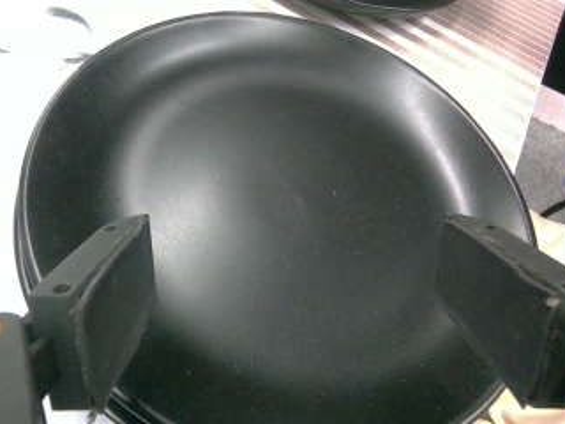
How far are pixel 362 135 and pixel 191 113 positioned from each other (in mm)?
90

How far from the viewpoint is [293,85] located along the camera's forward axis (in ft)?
0.691

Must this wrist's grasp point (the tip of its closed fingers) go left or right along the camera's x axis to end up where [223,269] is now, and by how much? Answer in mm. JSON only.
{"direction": "left", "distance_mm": 26}

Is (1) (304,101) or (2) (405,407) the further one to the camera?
(1) (304,101)

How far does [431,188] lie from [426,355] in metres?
0.086

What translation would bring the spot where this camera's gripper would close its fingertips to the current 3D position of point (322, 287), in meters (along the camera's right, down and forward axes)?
(0.014, 0.023, 0.046)

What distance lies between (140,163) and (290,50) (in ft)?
0.355

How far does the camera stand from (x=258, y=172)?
17.9cm

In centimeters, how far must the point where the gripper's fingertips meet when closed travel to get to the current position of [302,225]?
5.9

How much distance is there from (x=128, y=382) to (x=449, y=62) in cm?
30.8

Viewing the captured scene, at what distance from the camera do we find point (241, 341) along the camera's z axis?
139 mm

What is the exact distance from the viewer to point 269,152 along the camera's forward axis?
0.187m

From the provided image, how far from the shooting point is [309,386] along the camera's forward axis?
0.135m

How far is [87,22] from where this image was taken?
224 mm

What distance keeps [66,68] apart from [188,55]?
0.071 meters

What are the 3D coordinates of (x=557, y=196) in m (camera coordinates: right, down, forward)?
(0.919, -0.050, 1.338)

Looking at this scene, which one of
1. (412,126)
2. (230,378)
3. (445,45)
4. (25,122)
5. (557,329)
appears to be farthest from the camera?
(445,45)

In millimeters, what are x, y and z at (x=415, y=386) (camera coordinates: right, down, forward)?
(47, 61, 138)

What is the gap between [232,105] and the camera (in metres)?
0.193

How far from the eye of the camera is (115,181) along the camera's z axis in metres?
0.156

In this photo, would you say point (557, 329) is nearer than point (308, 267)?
Yes

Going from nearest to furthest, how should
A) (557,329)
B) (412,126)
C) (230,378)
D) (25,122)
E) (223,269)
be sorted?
(557,329)
(230,378)
(223,269)
(25,122)
(412,126)

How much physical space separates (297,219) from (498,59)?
25.9cm

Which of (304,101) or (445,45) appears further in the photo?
(445,45)

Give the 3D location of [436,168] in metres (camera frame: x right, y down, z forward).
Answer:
(0.079, -0.022, 0.203)

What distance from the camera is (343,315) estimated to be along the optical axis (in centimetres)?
15.5

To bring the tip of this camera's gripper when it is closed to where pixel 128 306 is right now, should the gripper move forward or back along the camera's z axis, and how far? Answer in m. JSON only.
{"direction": "back", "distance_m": 0.038}
